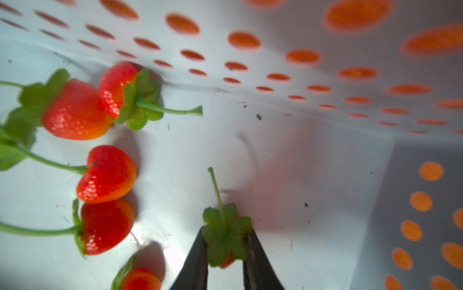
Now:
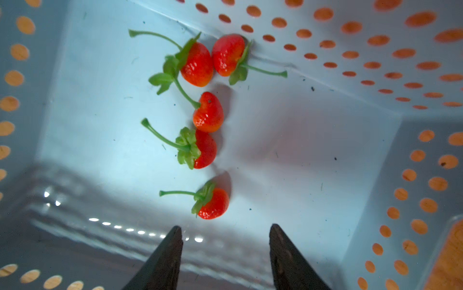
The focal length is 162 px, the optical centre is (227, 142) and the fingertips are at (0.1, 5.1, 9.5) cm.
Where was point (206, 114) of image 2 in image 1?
[95, 180]
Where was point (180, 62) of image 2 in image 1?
[34, 118]
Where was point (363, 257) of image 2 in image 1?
out of view
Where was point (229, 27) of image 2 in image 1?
[120, 54]
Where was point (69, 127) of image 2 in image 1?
out of view
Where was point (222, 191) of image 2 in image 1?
[143, 276]
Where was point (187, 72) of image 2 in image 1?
[56, 128]
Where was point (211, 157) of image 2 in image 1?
[124, 231]
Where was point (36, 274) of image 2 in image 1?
out of view
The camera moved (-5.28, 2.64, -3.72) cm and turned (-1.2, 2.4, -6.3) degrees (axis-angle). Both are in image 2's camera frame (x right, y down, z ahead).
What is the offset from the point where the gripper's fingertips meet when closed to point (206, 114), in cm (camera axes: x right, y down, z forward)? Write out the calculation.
In image 1: (95, 180)
Lens distortion: small
Corrected for the turn = (95, 180) rotated by (1.2, -2.4, 6.3) degrees = (80, 162)
Shift in x = 80 - 206 = -126 px
Pixels from centre = 80 - 227 = -147 px
Depth = (focal length × move right - pixels from centre × move ahead) / shift = (162 × (-5.28) - (-147) × (-3.72)) / (-126) = (-855.36 - 546.84) / (-126) = -1402.2 / (-126) = 11.1 cm
Right of the camera = (x - centre x) × depth / focal length = (206 - 227) × 11.1 / 162 = -1.4 cm
Down from the camera = (y - centre y) × depth / focal length = (114 - 142) × 11.1 / 162 = -1.9 cm
From the fingertips = (right, down, depth) - fingertips = (-1.4, -1.9, 11.1) - (0.1, 5.1, 9.5) = (-1.5, -7.0, 1.6) cm
Would closing now pinch that exact spot? no
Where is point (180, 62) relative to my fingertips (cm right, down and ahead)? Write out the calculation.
In image 1: (34, 118)
Lens distortion: small
Corrected for the turn = (34, 118) rotated by (1.2, -2.4, 6.3) degrees = (20, 90)
Shift in x = 20 - 180 = -160 px
Pixels from centre = 20 - 227 = -207 px
Depth = (focal length × move right - pixels from centre × move ahead) / shift = (162 × (-5.28) - (-207) × (-3.72)) / (-160) = (-855.36 - 770.04) / (-160) = -1625.4 / (-160) = 10.2 cm
Right of the camera ≈ -2.9 cm
Down from the camera ≈ -4.7 cm
From the fingertips = (right, down, depth) - fingertips = (-2.9, -4.7, 10.2) - (0.1, 5.1, 9.5) = (-3.0, -9.8, 0.7) cm
Would closing now pinch that exact spot? no
